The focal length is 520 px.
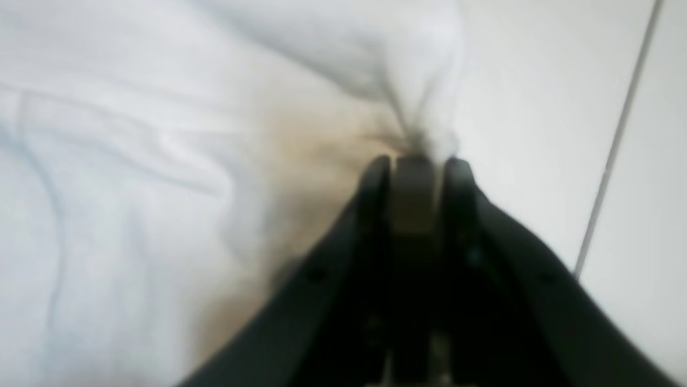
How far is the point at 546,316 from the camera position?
0.069 meters

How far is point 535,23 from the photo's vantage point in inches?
4.46

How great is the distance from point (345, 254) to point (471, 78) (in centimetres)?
5.2

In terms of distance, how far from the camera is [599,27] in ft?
0.365

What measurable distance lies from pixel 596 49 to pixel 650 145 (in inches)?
0.97

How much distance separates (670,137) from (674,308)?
38mm

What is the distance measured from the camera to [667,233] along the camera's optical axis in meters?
0.106

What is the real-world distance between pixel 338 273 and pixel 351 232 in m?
0.011

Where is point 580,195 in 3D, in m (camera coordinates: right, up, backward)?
(0.053, 0.000, -0.109)

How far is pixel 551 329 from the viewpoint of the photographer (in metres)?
0.066

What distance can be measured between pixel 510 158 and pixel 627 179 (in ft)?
0.088

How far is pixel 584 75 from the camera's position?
111 millimetres

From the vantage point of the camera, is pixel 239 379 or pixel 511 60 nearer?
pixel 239 379

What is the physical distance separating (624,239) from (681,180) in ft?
0.061

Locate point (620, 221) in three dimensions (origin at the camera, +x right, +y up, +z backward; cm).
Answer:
(6.2, -0.6, -10.8)

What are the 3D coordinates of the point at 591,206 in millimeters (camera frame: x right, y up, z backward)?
(55, -3, -109)

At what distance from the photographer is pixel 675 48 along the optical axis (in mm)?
109

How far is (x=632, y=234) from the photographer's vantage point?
10.7cm

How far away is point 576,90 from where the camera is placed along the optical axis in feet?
0.364

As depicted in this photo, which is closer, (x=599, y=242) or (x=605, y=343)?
(x=605, y=343)
